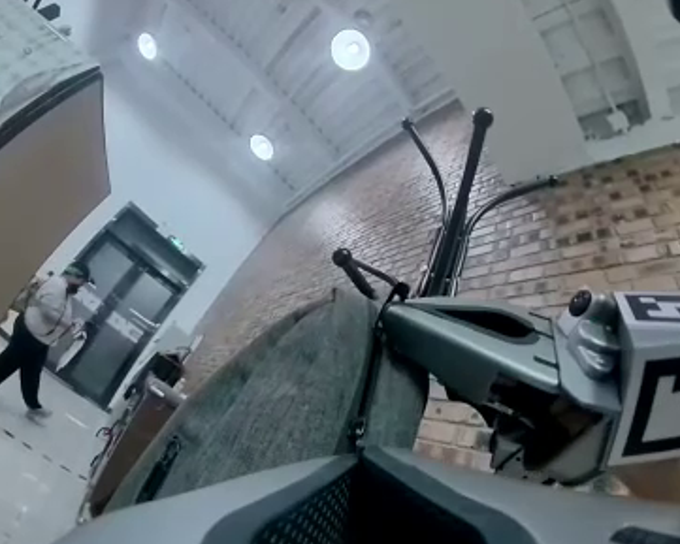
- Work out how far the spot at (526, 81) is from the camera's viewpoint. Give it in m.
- Roughly 0.906 metres.
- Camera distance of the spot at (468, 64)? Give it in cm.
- About 97.0 centimetres.
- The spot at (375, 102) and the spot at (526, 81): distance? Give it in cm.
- Just about 346.8 centimetres.
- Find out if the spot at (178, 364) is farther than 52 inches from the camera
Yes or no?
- yes
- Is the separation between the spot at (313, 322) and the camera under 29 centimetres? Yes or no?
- yes
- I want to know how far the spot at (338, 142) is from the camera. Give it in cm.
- Roughly 458.2 centimetres from the viewpoint.
